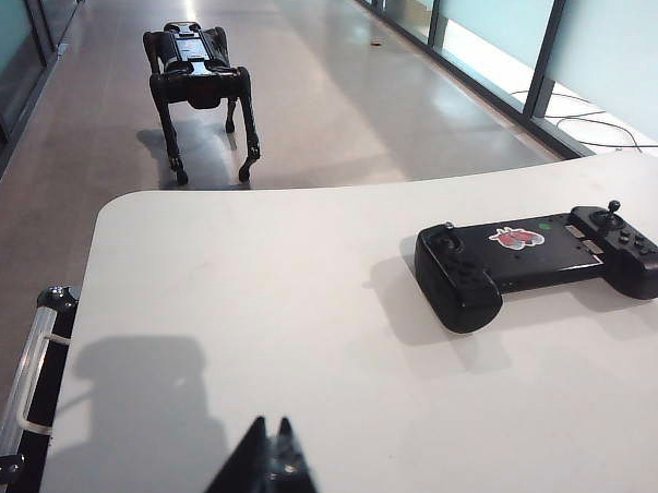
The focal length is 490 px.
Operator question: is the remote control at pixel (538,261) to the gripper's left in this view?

No

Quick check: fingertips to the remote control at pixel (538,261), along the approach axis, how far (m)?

0.320

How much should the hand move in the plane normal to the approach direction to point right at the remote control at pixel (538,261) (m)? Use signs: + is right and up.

(0.205, -0.156)

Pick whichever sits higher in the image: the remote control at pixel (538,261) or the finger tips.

The remote control at pixel (538,261)

